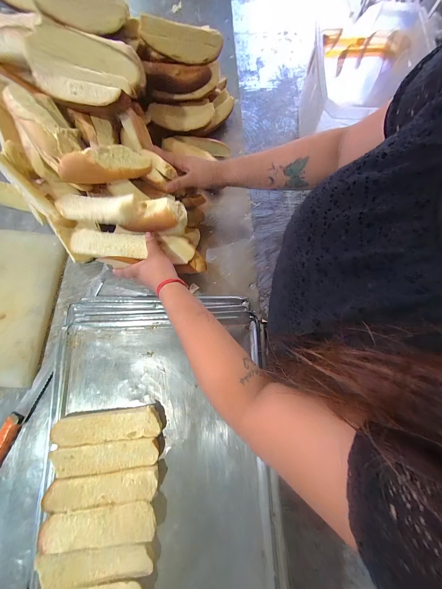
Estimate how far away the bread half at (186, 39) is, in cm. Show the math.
Opposite edges: (138, 31), (221, 48)
Real size ≈ 16.0 cm
Size in pixels = √((221 − 138)² + (48 − 31)²) = 85 px
Focal length ≈ 230 px
Distance = focal length × real size ÷ size in pixels = 230 × 16.0 ÷ 85 = 43.3 cm
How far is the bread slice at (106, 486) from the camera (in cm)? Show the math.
Opposite edges: (41, 500), (158, 483)
Real size ≈ 17.5 cm
Size in pixels = √((158 − 41)² + (500 − 483)²) = 118 px
Distance = focal length × real size ÷ size in pixels = 230 × 17.5 ÷ 118 = 34.1 cm
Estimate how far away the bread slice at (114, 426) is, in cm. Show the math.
Opposite edges: (50, 434), (162, 420)
Real size ≈ 17.9 cm
Size in pixels = √((162 − 50)² + (434 − 420)²) = 113 px
Distance = focal length × real size ÷ size in pixels = 230 × 17.9 ÷ 113 = 36.4 cm
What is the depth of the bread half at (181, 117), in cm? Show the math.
Opposite edges: (147, 114), (215, 113)
Real size ≈ 15.0 cm
Size in pixels = √((215 − 147)² + (114 − 113)²) = 68 px
Distance = focal length × real size ÷ size in pixels = 230 × 15.0 ÷ 68 = 50.7 cm
